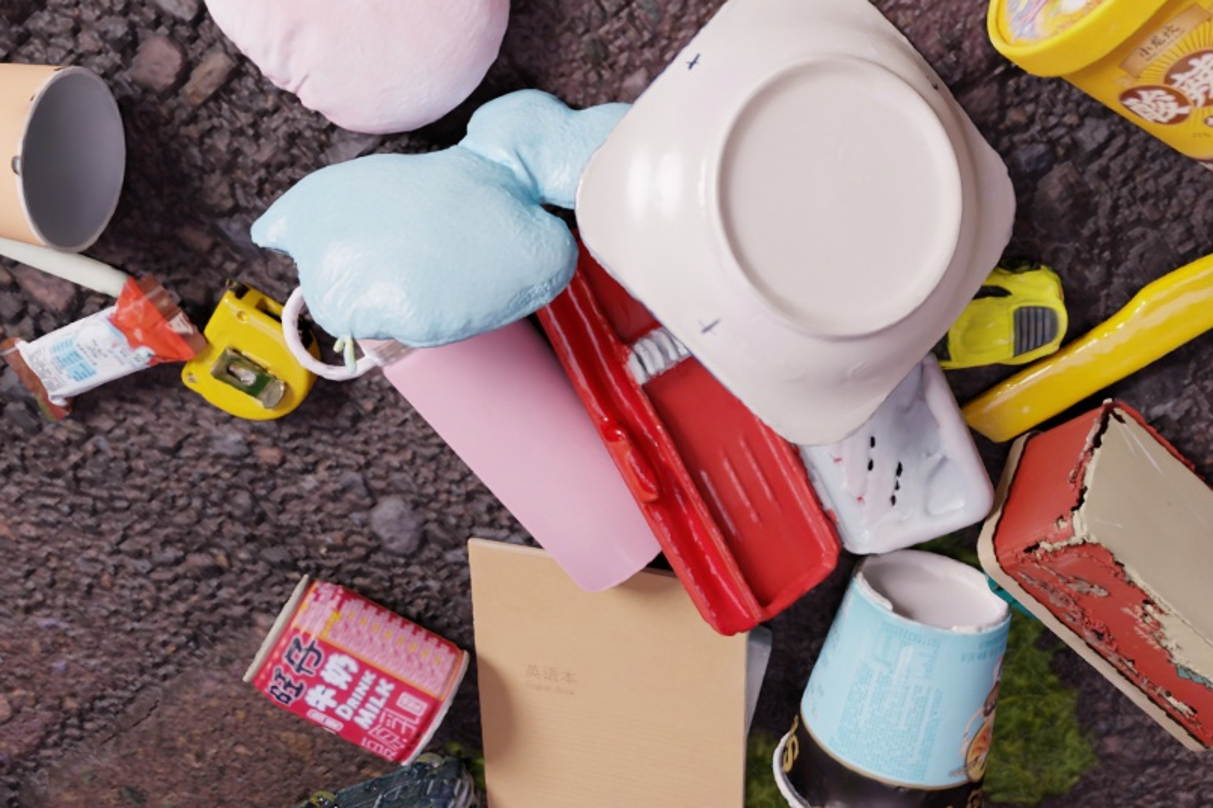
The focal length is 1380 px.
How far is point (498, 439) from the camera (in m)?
0.60
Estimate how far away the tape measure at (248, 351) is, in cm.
64.9
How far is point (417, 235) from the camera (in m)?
0.53
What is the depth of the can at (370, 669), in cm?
70.6
